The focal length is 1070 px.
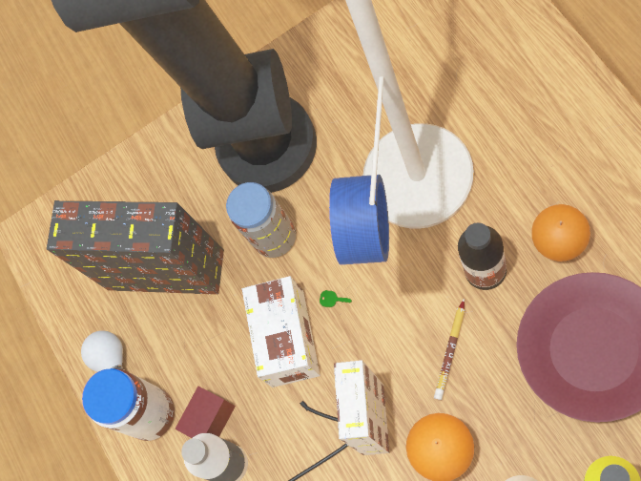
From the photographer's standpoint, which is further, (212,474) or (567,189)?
(567,189)

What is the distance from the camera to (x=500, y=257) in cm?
131.5

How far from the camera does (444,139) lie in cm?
147.2

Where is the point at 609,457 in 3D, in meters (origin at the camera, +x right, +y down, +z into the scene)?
(0.321, 0.240, 1.190)

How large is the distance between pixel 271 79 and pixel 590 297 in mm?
491

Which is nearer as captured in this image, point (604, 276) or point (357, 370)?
point (357, 370)

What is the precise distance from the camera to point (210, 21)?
113.2 cm

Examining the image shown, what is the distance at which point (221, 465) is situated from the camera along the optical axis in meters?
1.306

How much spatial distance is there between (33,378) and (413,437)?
111.9cm

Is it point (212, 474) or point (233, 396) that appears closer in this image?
point (212, 474)

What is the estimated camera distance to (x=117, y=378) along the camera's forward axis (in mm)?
1318

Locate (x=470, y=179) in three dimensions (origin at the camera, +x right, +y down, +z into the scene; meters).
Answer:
(0.203, -0.082, 1.447)

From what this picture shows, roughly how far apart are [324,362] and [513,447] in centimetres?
26.8

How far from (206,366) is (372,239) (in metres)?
0.465

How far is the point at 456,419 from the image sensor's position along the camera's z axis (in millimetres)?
1314

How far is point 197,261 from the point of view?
1.398 m

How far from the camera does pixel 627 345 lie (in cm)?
134.8
